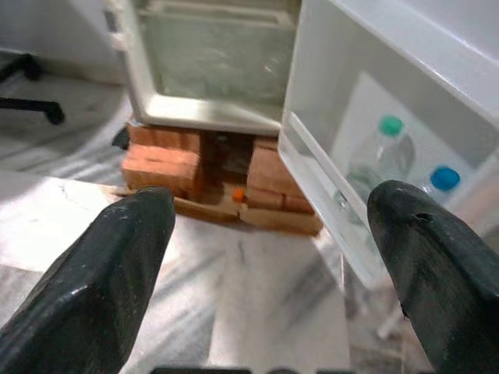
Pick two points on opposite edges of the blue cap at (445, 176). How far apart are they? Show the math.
Real size ≈ 2.7 cm
Edge pixels: (438, 189), (450, 168)
Apparent size = √((450 − 438)² + (189 − 168)²) = 24 px
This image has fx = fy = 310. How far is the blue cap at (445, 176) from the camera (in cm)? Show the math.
Distance = focal length × real size ÷ apparent size = 310 × 2.7 ÷ 24 = 34.9 cm
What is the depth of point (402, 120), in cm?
41.6
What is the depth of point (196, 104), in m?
0.839
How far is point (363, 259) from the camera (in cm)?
49.5
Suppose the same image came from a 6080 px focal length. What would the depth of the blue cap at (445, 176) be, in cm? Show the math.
Distance = focal length × real size ÷ apparent size = 6080 × 2.7 ÷ 24 = 684.0 cm
